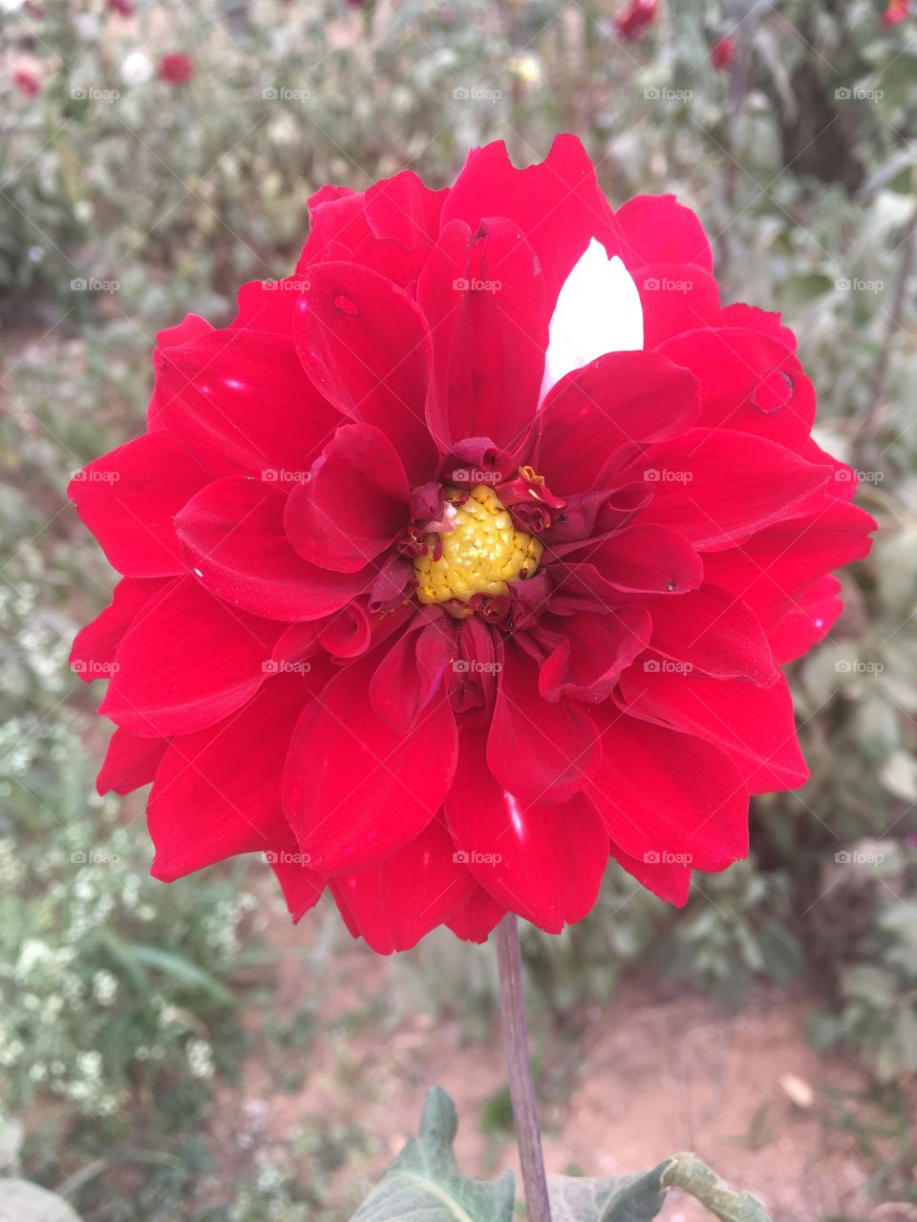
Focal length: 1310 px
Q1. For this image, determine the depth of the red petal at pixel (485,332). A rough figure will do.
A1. 18 cm

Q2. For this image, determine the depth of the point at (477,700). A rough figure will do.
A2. 18 cm

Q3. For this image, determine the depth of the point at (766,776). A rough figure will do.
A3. 17 cm

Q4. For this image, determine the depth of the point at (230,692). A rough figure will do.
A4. 16 cm

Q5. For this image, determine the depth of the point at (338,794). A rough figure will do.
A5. 16 cm

